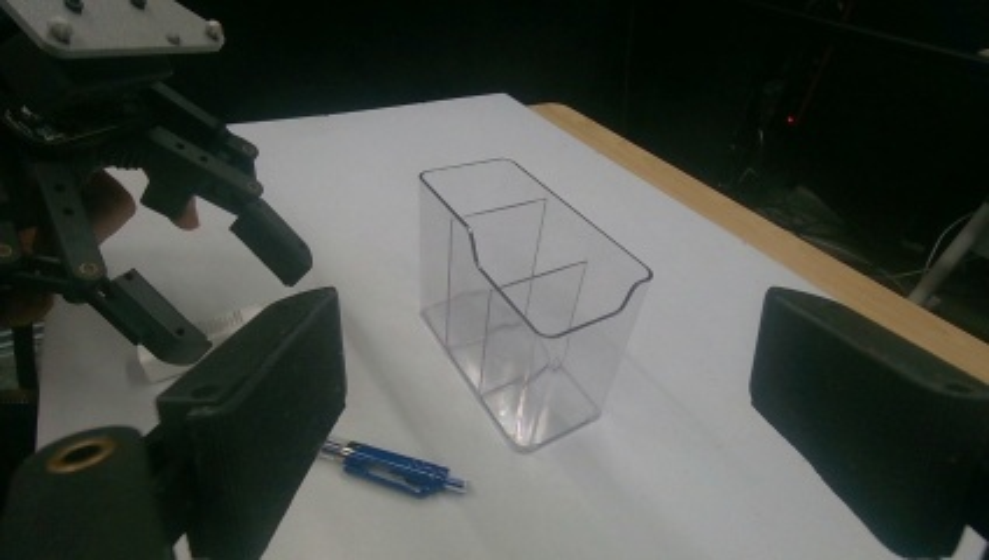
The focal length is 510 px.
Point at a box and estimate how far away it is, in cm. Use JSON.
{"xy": [532, 285], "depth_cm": 25.1}
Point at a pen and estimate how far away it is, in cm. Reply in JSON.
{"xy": [409, 474], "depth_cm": 23.7}
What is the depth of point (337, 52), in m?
0.974
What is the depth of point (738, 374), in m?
0.320
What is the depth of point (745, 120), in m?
1.787
